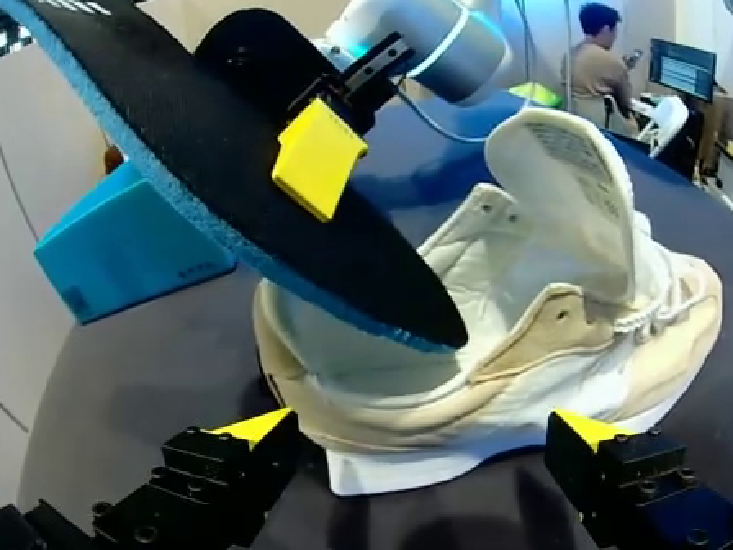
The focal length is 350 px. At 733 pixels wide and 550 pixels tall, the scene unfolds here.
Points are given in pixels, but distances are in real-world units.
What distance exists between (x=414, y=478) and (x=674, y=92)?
283.3 cm

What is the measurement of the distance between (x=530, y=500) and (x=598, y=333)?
10.4 cm

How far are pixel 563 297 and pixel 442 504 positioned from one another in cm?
13.0

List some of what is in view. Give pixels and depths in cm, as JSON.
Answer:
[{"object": "insole", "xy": [218, 144], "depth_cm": 7.8}, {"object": "shoe", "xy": [529, 326], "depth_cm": 10.1}]

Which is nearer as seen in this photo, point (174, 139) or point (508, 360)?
point (174, 139)

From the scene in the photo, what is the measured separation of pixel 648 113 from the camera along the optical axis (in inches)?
53.25

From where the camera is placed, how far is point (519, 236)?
0.16m

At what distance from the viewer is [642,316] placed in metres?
0.10

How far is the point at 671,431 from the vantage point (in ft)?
0.43

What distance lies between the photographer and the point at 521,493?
143mm

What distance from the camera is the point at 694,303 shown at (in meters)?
0.13

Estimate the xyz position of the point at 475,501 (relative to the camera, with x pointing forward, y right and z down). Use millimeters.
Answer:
(148, 53, 120)

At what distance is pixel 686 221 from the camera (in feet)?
0.88

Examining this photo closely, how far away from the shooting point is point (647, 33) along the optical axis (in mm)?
1386

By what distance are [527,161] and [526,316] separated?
0.214 feet

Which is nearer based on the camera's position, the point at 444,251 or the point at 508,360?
the point at 508,360

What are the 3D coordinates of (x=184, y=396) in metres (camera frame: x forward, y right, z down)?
(0.251, -0.158, 0.099)
